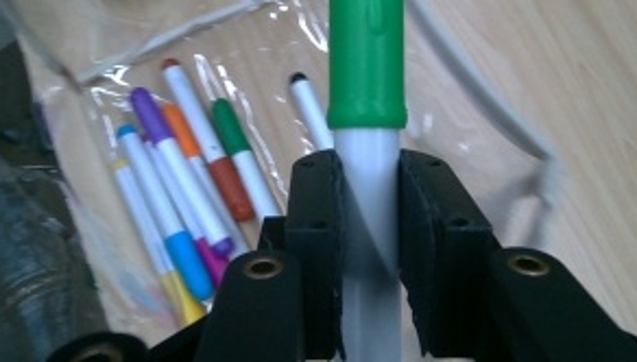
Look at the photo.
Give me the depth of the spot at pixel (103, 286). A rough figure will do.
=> I'd say 0.33 metres.
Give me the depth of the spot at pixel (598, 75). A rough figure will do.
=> I'd say 0.39 metres.
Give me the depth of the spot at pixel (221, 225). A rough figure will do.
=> I'd say 0.33 metres.
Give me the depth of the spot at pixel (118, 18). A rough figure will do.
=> I'd say 0.37 metres.
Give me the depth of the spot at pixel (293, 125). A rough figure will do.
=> I'd say 0.36 metres.
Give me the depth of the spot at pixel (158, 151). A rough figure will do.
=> I'd say 0.33 metres.
